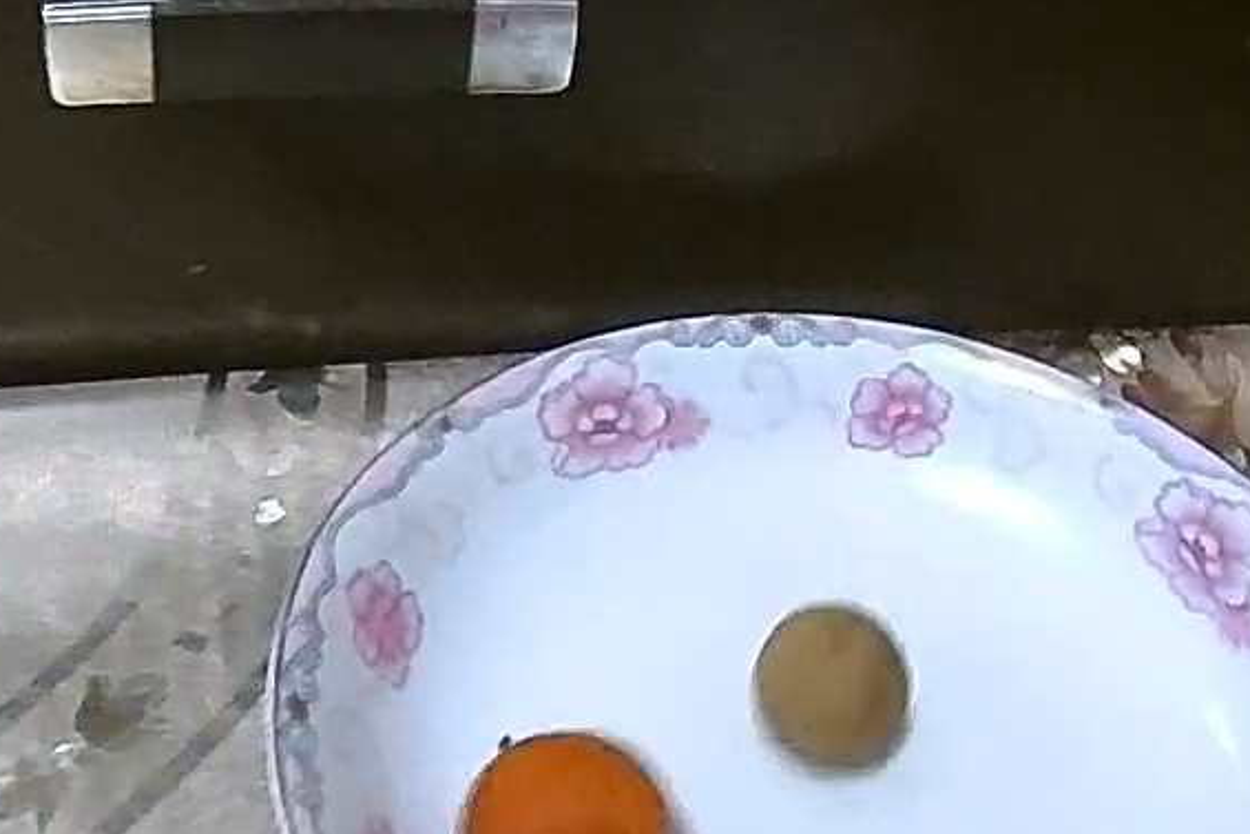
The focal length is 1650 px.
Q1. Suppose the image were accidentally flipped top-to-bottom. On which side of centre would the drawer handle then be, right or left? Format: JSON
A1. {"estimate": "left"}

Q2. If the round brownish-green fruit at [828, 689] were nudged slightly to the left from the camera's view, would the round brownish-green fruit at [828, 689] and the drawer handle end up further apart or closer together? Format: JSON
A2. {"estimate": "closer together"}

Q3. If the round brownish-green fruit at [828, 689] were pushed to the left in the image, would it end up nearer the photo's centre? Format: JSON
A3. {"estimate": "yes"}

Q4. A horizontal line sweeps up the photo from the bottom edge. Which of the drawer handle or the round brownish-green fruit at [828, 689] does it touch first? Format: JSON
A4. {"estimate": "the round brownish-green fruit"}

